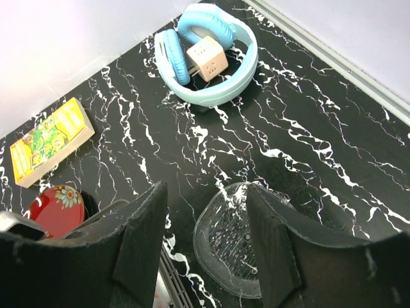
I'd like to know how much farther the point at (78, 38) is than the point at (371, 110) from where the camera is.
19.6 cm.
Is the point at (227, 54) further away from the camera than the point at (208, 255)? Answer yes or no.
Yes.
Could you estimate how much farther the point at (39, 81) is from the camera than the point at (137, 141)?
10.1 cm.
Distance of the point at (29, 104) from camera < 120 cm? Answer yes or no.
Yes.
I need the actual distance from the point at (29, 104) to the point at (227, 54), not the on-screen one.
52.4 cm.
